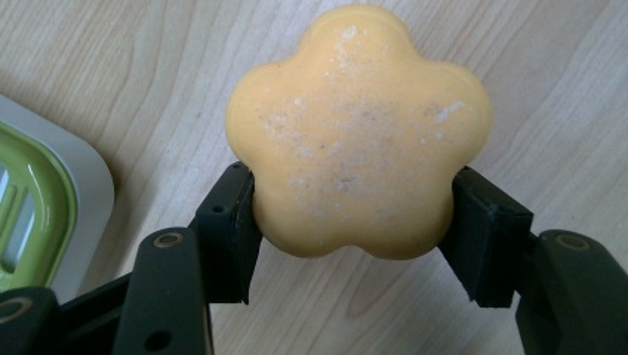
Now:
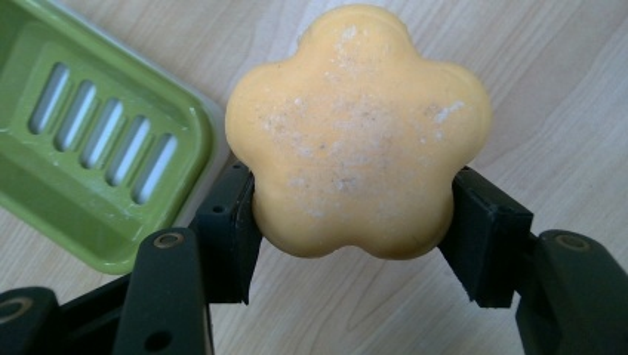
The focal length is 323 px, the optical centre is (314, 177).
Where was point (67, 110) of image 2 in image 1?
out of view
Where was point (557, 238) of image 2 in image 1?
on the gripper
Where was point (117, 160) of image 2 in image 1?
out of view
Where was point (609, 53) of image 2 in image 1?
[591, 44]
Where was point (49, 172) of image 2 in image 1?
out of view
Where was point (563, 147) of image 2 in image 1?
[537, 169]
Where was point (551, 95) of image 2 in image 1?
[519, 102]
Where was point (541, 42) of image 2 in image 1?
[503, 32]
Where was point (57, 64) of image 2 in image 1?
out of view
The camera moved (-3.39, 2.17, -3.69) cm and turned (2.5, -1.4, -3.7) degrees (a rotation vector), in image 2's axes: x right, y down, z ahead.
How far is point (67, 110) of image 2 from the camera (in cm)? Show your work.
In image 1: out of view, so can't triangulate
Depth ≈ 17.2 cm
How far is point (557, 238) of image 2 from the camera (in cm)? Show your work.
In image 1: it moves with the camera, so can't triangulate
Depth ≈ 6.7 cm
